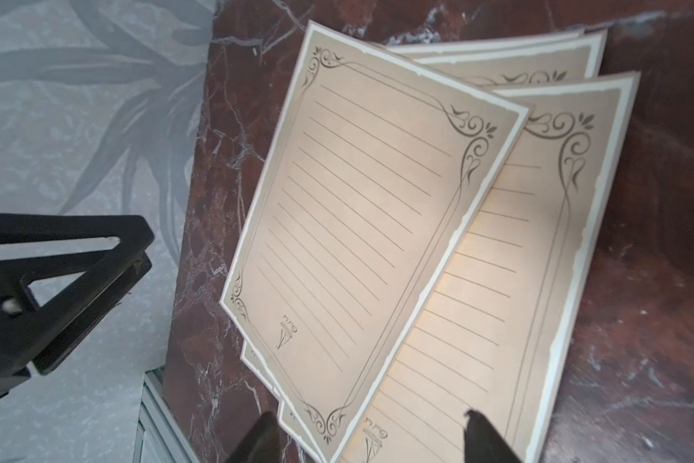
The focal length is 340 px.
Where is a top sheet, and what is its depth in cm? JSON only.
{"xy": [392, 145], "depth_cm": 21.8}
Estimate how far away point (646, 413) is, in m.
0.138
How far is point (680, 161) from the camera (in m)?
0.133
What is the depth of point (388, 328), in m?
0.216
